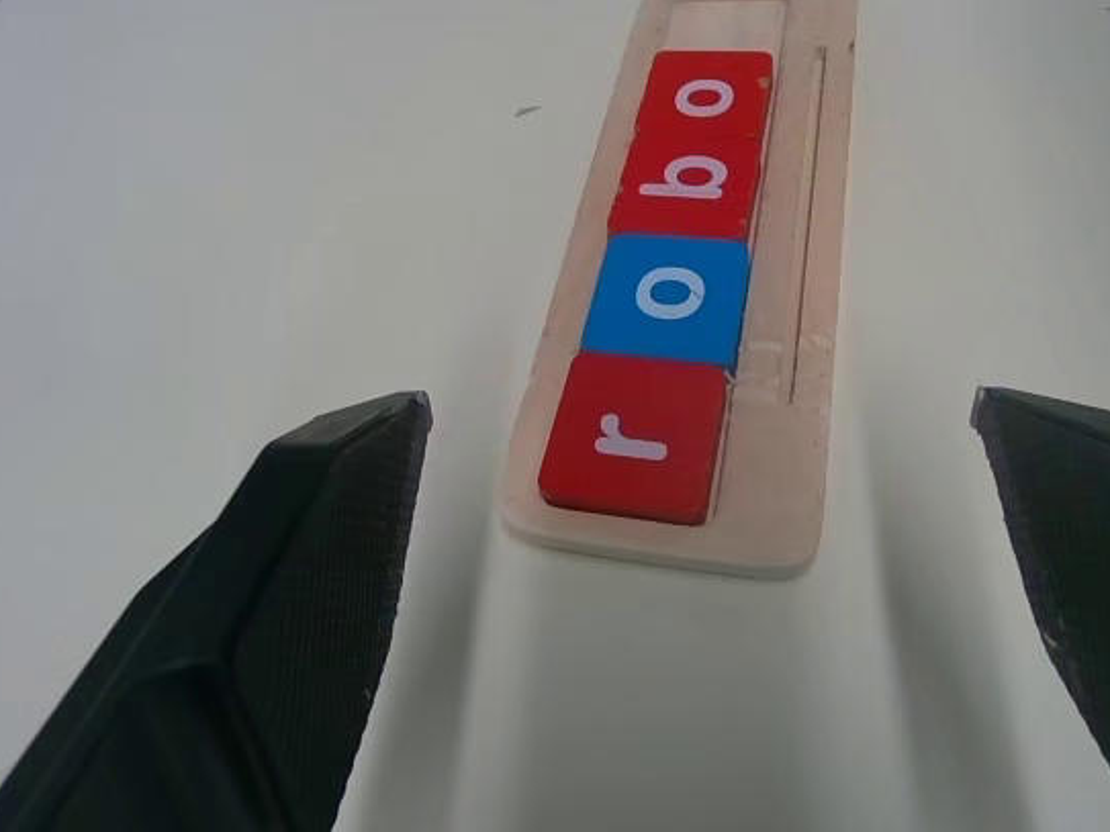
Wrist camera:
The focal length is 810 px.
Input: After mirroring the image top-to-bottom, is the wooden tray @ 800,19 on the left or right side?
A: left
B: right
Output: B
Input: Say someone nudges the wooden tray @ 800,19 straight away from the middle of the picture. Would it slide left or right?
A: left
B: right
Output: B
